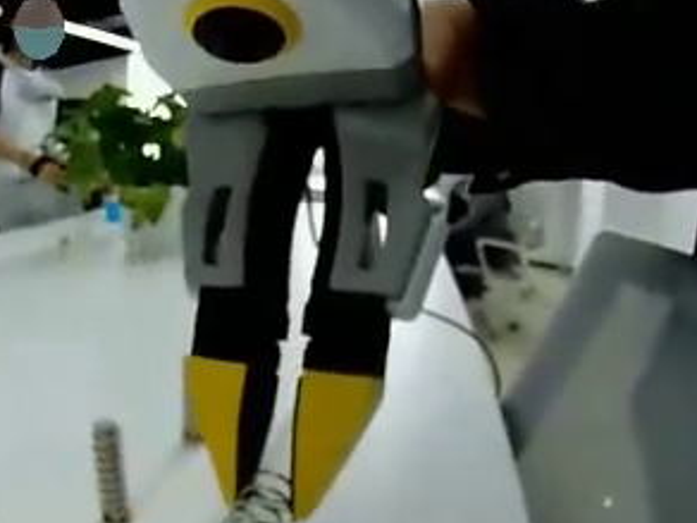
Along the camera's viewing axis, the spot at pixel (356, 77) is 5.5 inches out.
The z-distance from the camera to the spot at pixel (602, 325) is 12.9 inches.
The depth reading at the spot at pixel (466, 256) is 122.7 inches.
